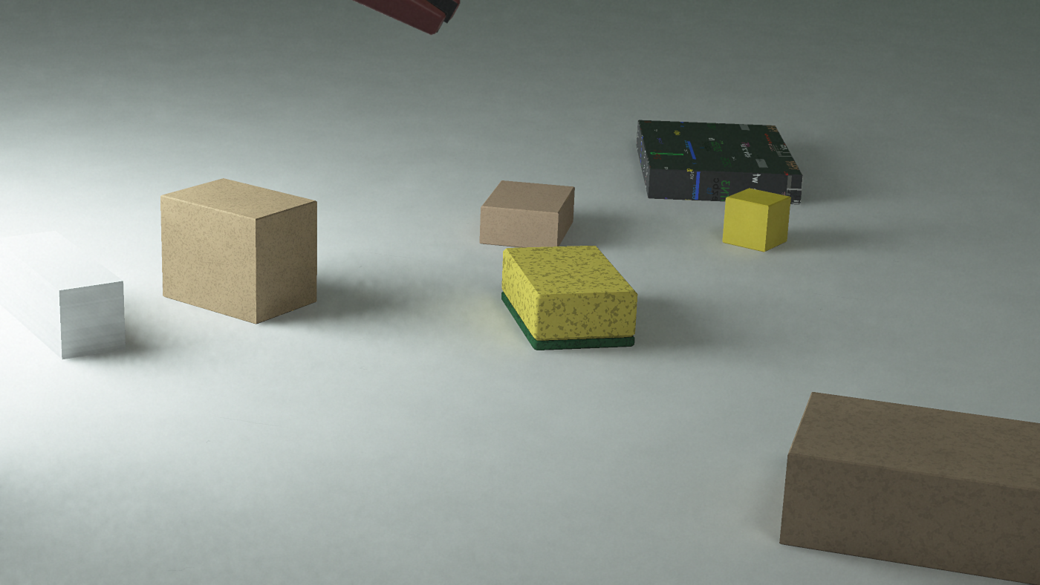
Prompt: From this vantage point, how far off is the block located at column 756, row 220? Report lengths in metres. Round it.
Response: Around 1.3 meters.

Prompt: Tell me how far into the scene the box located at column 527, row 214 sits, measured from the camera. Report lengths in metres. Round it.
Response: I'd say 1.3 meters.

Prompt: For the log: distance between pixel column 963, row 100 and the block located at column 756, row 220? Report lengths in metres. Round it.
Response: Roughly 0.6 meters.

